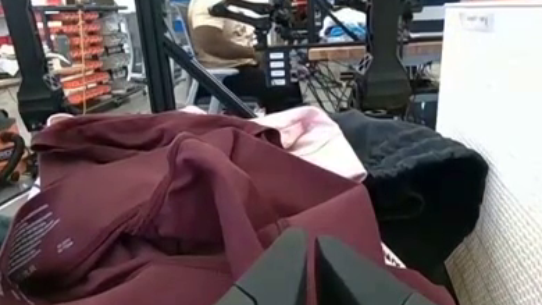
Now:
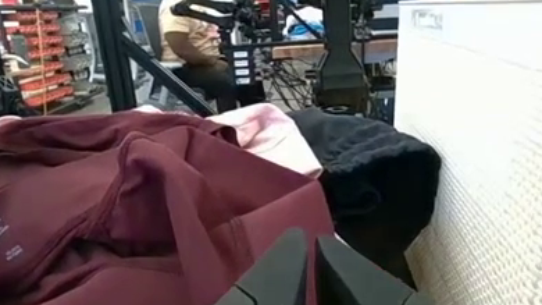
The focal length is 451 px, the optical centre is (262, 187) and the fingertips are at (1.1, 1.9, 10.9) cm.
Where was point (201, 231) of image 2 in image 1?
[250, 231]
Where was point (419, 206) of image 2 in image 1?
[463, 213]
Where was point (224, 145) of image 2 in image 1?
[269, 147]
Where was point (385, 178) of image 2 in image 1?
[429, 184]
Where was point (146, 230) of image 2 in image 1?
[194, 228]
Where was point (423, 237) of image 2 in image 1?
[465, 245]
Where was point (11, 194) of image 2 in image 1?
[63, 189]
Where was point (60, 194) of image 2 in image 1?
[109, 190]
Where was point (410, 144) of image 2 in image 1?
[457, 149]
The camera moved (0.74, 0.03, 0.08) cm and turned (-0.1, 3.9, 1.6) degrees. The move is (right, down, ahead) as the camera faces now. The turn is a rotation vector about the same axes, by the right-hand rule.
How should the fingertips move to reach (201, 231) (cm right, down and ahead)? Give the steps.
Match in image 1: (250, 231)
Lens distortion: small
Without the rotation = (250, 231) rotated by (0.1, -3.9, -1.6) degrees = (220, 231)
Shift in x = 220 - 201 = 19 px
Pixels from centre = 220 - 262 = -42 px
Depth = (focal length * move right - pixels from centre * move ahead) / shift = (451 * 0.74 - (-42) * 0.08) / 19 = (333.74 - (-3.36)) / 19 = 337.1 / 19 = 17.7 cm
Right of the camera = (x - centre x) * depth / focal length = (201 - 262) * 17.7 / 451 = -2.4 cm
Down from the camera = (y - centre y) * depth / focal length = (231 - 187) * 17.7 / 451 = 1.7 cm
Offset = (right, down, depth) - fingertips = (-2.4, 1.7, 17.7) - (1.1, 1.9, 10.9) = (-3.5, -0.2, 6.8) cm
Between the fingers? no
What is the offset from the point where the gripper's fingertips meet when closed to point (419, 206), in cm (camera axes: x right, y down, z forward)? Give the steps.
Match in image 1: (463, 213)
Lens distortion: small
Without the rotation = (463, 213) rotated by (0.1, -3.9, -1.6) degrees = (428, 206)
Shift in x = 428 - 419 = 9 px, too small to triangulate
Depth by eye: about 29.8 cm
Right of the camera = (x - centre x) * depth / focal length = (419 - 262) * 29.8 / 451 = 10.4 cm
Down from the camera = (y - centre y) * depth / focal length = (206 - 187) * 29.8 / 451 = 1.3 cm
Offset = (right, down, depth) - fingertips = (10.4, 1.3, 29.8) - (1.1, 1.9, 10.9) = (9.3, -0.6, 18.9) cm
Between the fingers? no
